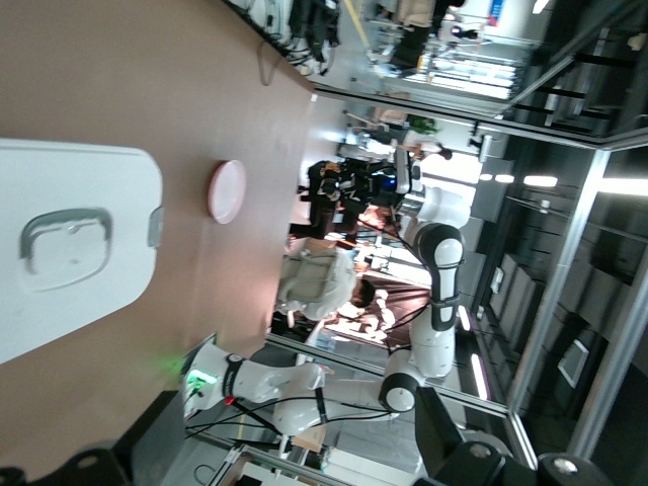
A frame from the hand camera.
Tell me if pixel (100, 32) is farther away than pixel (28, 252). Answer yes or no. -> yes
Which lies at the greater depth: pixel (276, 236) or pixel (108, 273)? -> pixel (276, 236)
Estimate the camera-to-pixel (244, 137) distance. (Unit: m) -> 1.161 m
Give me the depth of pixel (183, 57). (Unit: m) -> 0.803 m
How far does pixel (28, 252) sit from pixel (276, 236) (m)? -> 1.285 m
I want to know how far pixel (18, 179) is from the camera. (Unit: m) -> 0.386 m
